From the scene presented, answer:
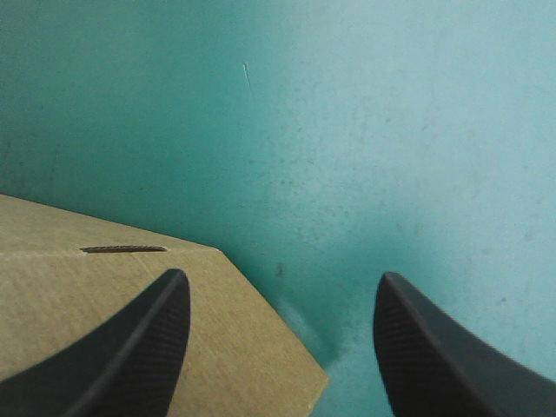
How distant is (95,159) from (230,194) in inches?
4.40

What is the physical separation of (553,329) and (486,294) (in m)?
0.038

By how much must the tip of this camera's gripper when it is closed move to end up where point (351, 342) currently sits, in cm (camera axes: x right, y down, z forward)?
(4.5, 6.4, 14.7)

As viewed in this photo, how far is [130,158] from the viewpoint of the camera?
320 mm

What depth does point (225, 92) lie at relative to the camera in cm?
30.6

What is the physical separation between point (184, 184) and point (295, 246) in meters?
0.092

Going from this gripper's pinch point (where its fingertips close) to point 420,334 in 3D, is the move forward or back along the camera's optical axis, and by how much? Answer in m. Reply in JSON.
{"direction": "back", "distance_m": 0.034}

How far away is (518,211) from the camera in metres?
0.253

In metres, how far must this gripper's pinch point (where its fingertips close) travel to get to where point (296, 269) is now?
0.161

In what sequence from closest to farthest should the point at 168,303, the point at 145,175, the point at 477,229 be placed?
the point at 168,303
the point at 477,229
the point at 145,175

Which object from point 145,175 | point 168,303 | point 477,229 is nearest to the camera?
point 168,303

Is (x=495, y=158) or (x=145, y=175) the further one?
(x=145, y=175)

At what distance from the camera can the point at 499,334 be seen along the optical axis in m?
0.250

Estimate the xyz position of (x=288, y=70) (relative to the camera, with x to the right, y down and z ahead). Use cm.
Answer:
(0.8, -8.1, 29.5)

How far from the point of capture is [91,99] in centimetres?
33.3

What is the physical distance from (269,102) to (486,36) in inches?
5.56

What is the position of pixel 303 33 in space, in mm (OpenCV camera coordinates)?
(18, -106, 295)

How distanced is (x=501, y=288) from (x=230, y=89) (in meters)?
0.214

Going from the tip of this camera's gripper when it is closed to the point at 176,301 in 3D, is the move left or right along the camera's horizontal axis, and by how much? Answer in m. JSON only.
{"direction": "left", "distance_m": 0.026}

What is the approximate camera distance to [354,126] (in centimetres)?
28.1

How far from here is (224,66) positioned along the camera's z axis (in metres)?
0.308

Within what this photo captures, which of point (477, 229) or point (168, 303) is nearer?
point (168, 303)

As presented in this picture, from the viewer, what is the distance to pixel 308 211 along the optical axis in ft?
0.930

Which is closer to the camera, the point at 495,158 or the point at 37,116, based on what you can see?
the point at 495,158

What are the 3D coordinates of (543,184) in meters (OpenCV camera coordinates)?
(0.155, -0.002, 0.251)

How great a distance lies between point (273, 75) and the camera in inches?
11.72

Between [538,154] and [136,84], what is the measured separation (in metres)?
0.274
